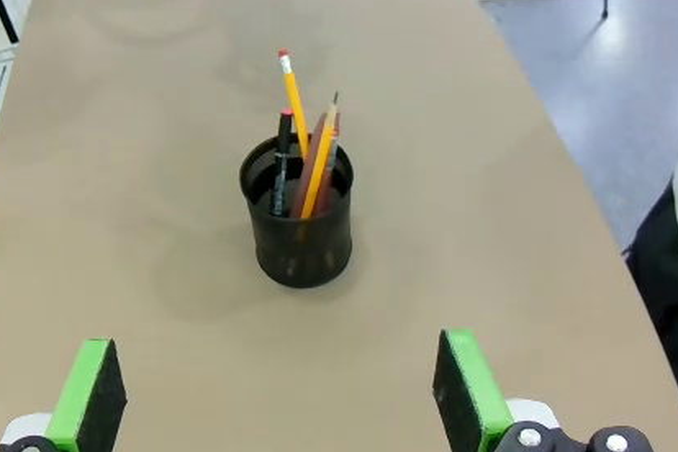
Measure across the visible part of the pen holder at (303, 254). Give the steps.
Actual size ≈ 12.1 cm
Edge pixels: (296, 135), (296, 287)
Size in pixels = 287 − 135 = 152 px
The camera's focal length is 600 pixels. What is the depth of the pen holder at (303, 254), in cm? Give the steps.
Distance = focal length × actual size / size in pixels = 600 × 12.1 / 152 = 47.8 cm
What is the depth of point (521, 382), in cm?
40.7
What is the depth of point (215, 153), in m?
0.585
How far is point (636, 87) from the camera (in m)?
1.872
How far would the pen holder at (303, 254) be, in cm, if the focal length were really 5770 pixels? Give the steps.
Distance = focal length × actual size / size in pixels = 5770 × 12.1 / 152 = 459.3 cm
